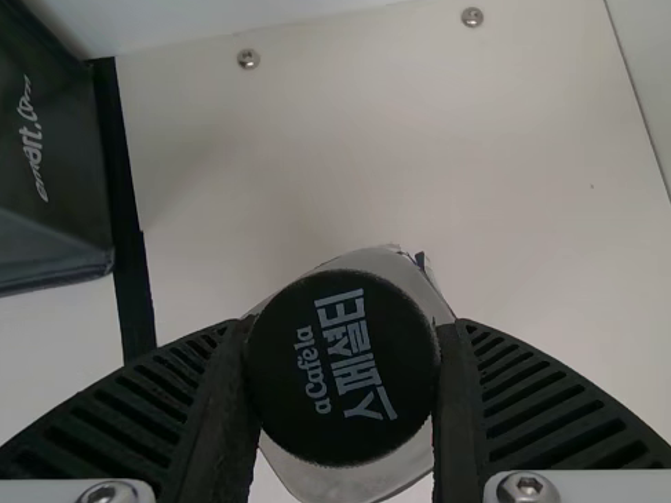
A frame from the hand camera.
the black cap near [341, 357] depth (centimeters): 10.2
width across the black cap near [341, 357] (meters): 0.036
